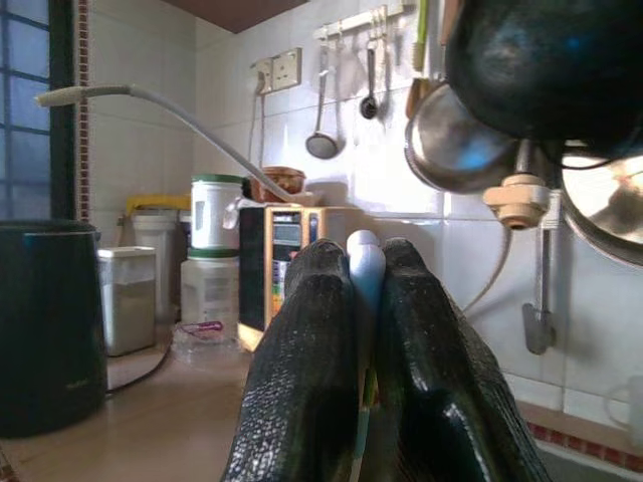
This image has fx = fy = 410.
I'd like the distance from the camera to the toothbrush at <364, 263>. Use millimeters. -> Roughly 80 millimeters from the viewpoint.
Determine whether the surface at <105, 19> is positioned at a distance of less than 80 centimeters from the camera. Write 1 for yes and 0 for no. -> 0
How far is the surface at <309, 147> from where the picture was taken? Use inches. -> It's 33.2 inches away.
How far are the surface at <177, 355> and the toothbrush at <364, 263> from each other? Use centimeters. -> The distance is about 76.1 centimeters.
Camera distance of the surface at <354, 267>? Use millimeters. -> I'd say 81 millimeters.
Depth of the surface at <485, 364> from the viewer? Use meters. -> The surface at <485, 364> sits about 0.061 meters away.
